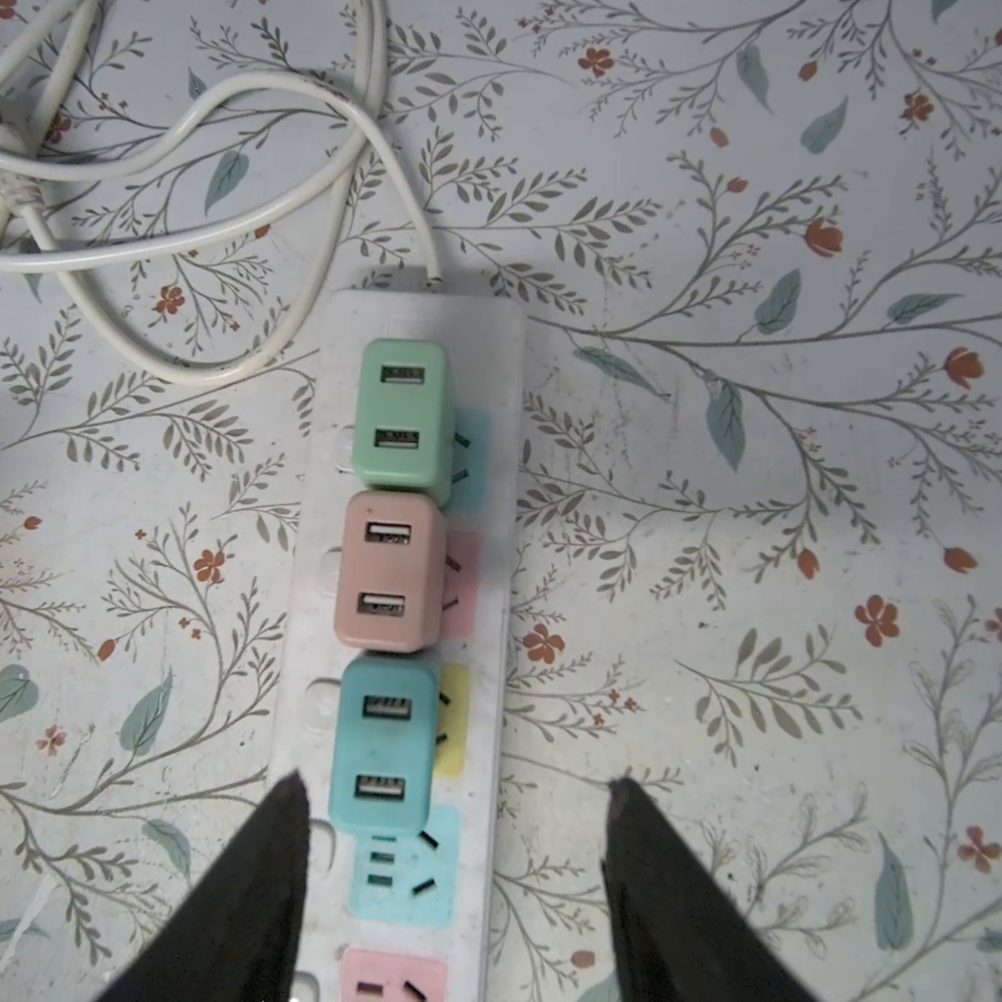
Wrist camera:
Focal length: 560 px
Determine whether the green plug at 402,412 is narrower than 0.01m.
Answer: no
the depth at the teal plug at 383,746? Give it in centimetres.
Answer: Maybe 14.5cm.
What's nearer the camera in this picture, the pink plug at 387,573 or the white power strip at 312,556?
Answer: the pink plug
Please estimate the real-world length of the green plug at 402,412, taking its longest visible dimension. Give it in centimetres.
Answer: It's about 4.1cm long.
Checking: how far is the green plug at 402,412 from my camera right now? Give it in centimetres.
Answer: Depth: 15.9cm.
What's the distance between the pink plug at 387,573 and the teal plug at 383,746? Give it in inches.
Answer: I'd say 1.6in.
